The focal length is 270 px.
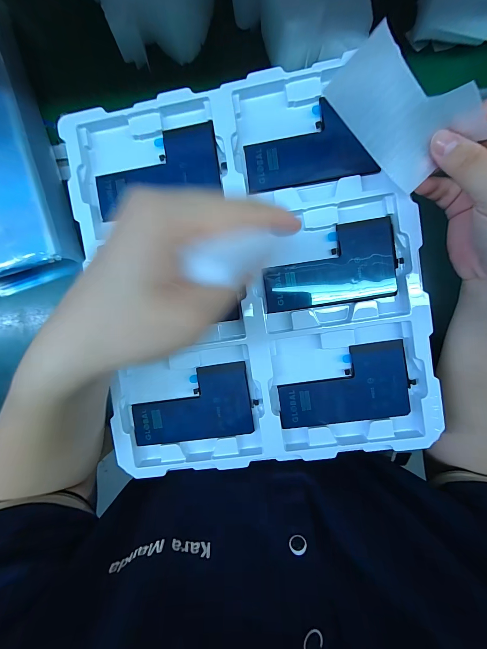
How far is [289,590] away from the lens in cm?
16.1

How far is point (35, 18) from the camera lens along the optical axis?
499 mm

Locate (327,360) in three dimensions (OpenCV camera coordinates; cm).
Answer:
(7.3, 3.2, 23.8)

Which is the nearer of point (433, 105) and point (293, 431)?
point (433, 105)

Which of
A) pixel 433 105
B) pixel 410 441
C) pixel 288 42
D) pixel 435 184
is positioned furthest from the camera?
pixel 288 42

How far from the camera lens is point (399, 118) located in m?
0.177

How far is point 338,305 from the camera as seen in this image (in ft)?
0.768

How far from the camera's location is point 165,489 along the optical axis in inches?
9.45

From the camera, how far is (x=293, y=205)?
0.226 m

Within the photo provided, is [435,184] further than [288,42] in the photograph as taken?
No

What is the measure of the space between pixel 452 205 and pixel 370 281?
0.282 ft

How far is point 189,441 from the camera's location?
0.251 metres

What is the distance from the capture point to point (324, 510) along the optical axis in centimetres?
20.8

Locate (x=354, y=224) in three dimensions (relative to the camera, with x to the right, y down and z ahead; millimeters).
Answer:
(94, -84, 229)

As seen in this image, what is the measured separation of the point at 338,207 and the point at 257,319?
4.48 inches

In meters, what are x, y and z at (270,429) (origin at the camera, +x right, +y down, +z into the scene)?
(0.023, 0.091, 0.235)

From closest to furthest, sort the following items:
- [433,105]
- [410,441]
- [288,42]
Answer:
[433,105] → [410,441] → [288,42]

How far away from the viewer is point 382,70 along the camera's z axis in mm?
161

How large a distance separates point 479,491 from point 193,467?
0.797 ft

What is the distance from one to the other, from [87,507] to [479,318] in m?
0.349

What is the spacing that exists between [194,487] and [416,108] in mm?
325

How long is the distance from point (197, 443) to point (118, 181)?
0.797 ft

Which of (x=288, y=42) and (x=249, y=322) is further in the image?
(x=288, y=42)
